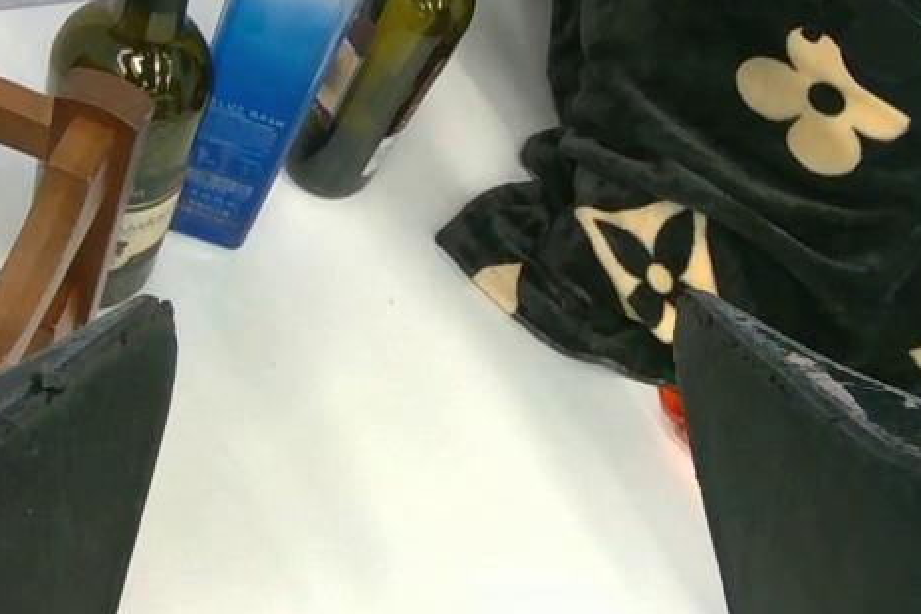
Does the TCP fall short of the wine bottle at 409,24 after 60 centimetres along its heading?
no
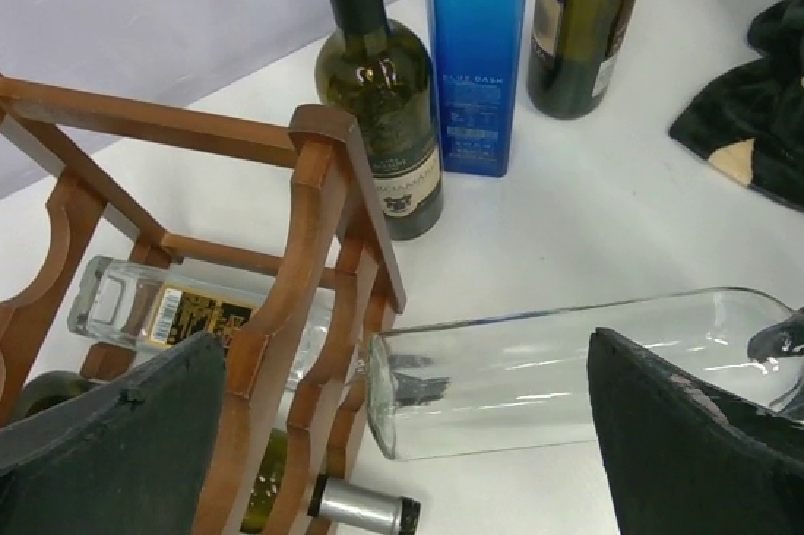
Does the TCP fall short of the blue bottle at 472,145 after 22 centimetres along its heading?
yes
